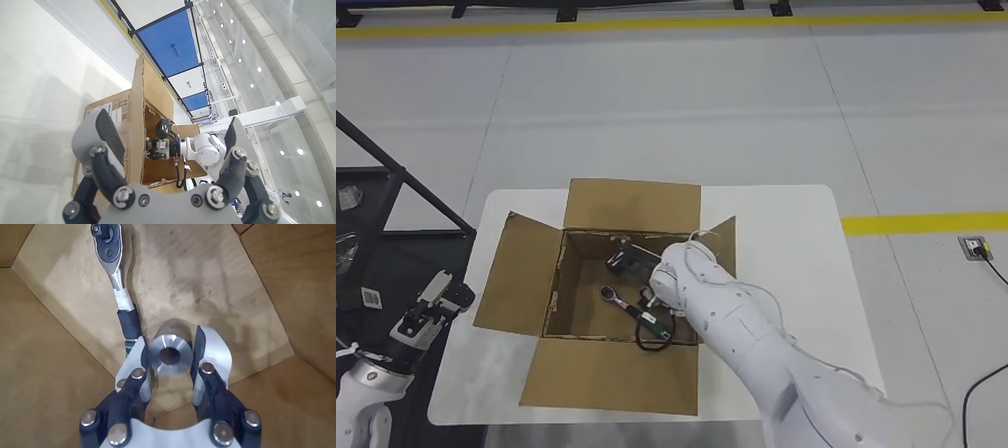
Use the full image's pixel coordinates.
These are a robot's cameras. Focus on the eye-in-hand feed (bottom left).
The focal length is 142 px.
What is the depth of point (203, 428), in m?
0.062
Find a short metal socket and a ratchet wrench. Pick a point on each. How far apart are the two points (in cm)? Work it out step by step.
Short metal socket: at (169, 355), depth ≈ 11.3 cm
Ratchet wrench: at (108, 250), depth ≈ 11.7 cm
Difference across the image ≈ 10.3 cm
Depth difference = 11.7 - 11.3 = 0.4 cm
Total distance = sqrt(difference across the image^2 + depth difference^2) = sqrt(10.3^2 + 0.4^2) = 10.3 cm
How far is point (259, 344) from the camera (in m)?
0.159
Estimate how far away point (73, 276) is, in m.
0.151
